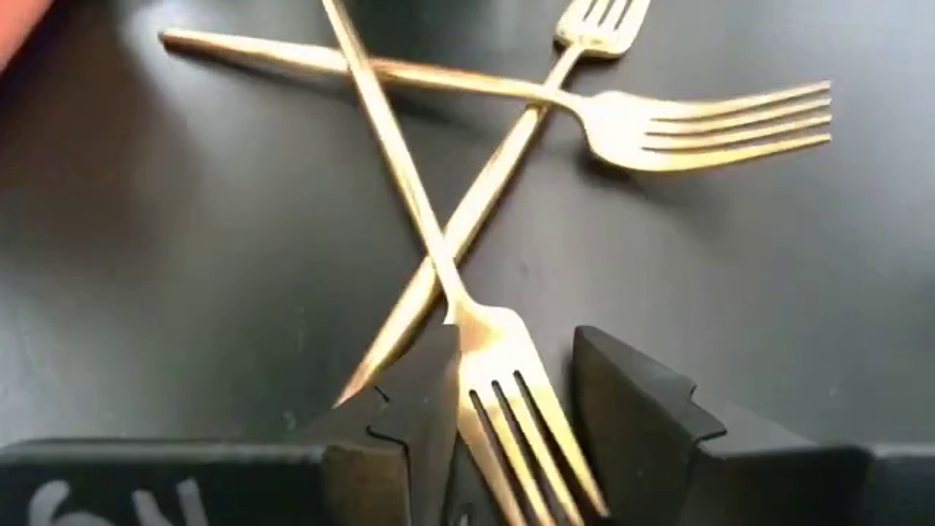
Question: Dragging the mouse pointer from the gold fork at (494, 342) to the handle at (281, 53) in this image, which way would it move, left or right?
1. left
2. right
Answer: 1. left

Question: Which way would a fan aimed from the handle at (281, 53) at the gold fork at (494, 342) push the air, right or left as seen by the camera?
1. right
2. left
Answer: 1. right

